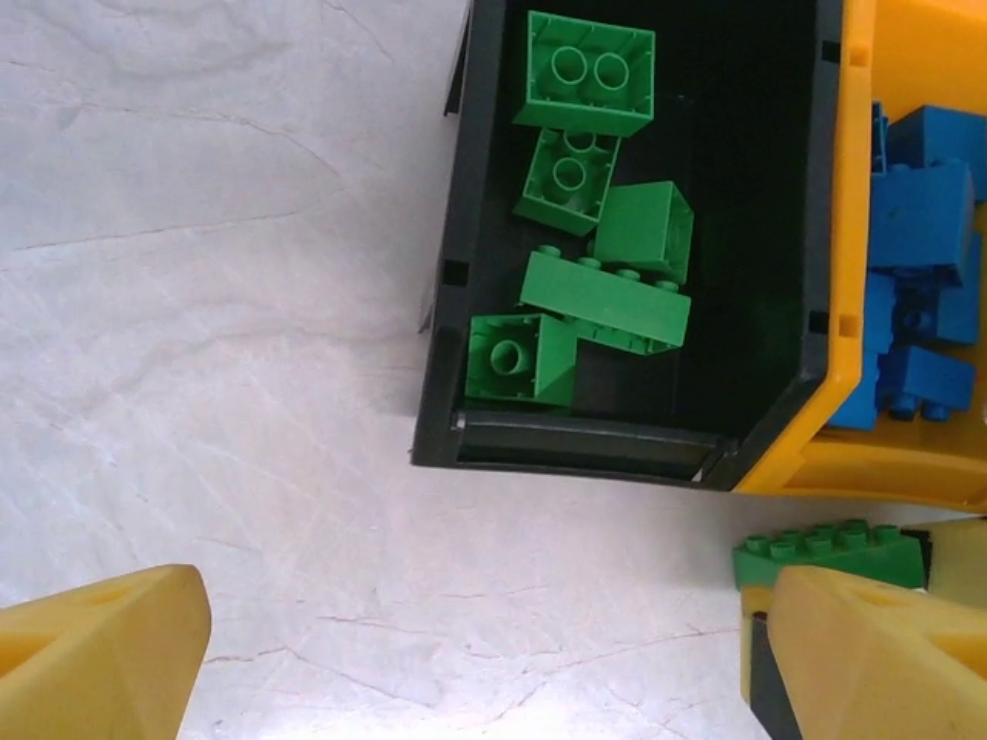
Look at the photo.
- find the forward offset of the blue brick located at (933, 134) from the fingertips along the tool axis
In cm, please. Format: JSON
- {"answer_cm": 19.9}
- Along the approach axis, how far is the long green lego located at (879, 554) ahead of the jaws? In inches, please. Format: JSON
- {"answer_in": 4.4}
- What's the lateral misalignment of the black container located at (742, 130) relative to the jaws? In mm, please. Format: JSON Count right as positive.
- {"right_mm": 97}
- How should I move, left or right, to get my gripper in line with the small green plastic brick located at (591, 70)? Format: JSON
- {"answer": "right"}
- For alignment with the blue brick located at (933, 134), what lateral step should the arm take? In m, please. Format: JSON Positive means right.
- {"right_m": 0.187}
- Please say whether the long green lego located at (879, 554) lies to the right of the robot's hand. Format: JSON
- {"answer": true}
